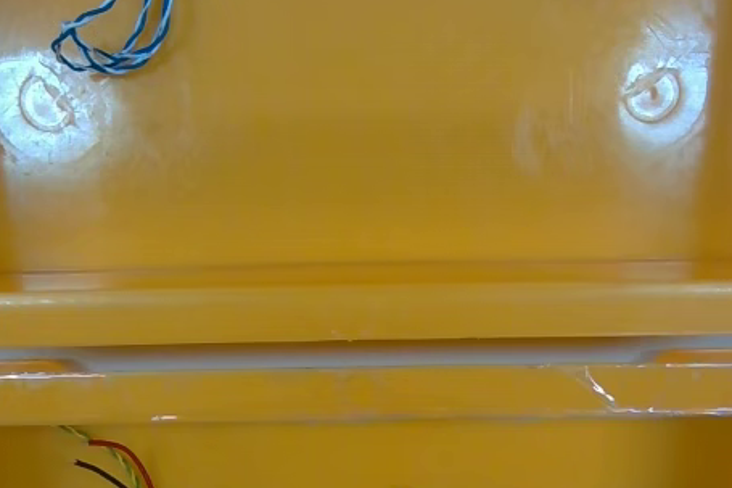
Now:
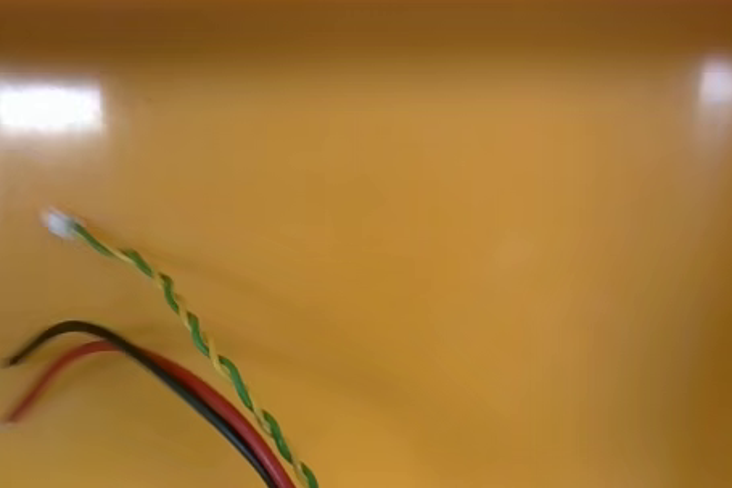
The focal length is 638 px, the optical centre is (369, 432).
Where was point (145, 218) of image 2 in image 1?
out of view
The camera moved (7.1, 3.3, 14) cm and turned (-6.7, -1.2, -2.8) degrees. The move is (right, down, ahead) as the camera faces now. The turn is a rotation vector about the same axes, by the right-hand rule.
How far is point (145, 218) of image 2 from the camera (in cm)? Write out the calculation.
Match in image 1: out of view, so can't triangulate
Depth by eye ≈ 10.8 cm
